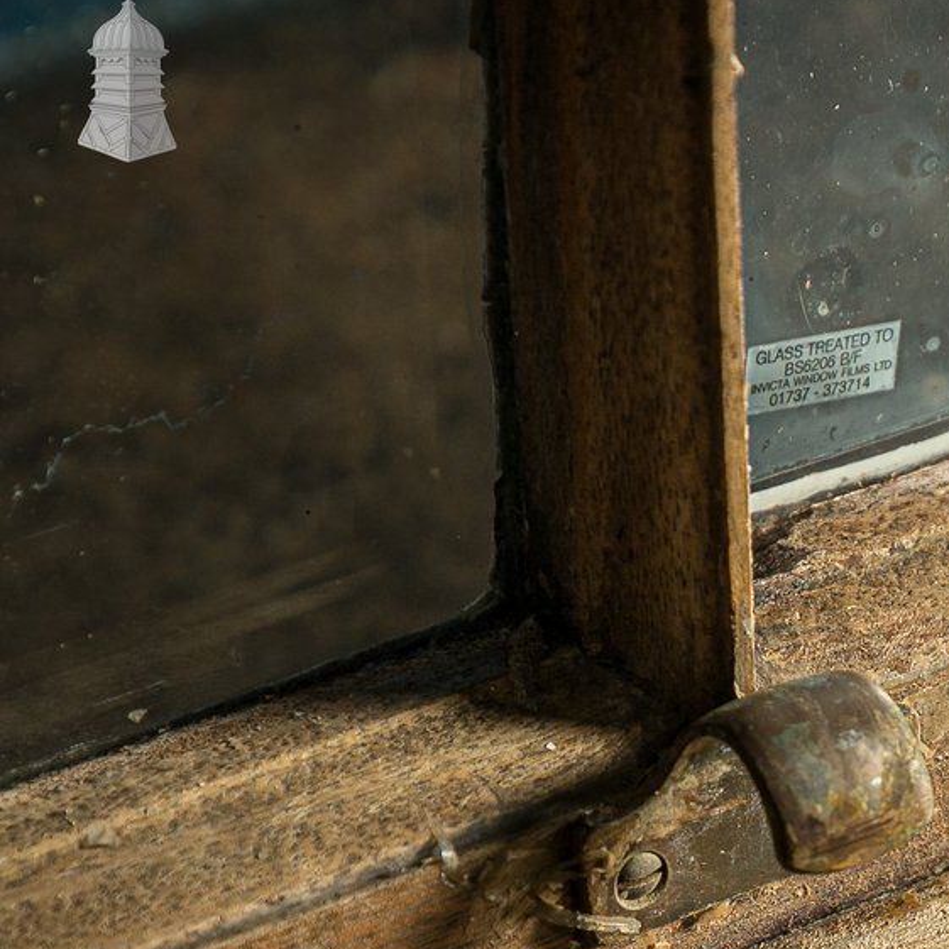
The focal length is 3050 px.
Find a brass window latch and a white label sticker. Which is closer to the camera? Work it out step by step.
Brass window latch: pixel (755, 804), depth ≈ 48.8 cm
White label sticker: pixel (821, 367), depth ≈ 53.7 cm
Comparison: 48.8 < 53.7
Closer to the camera: brass window latch
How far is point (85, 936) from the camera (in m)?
0.463
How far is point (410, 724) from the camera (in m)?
0.491
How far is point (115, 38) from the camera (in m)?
0.441
